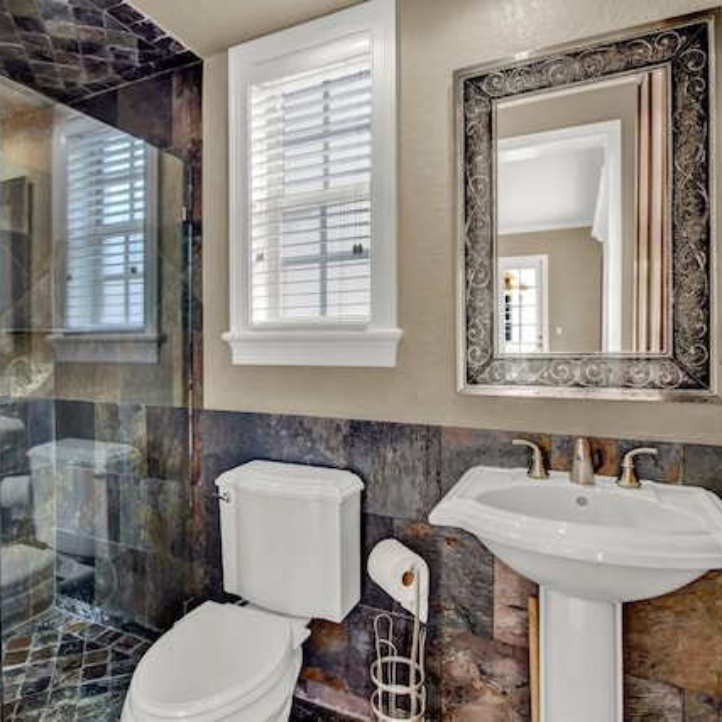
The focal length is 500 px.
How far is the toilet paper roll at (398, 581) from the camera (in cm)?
146.9
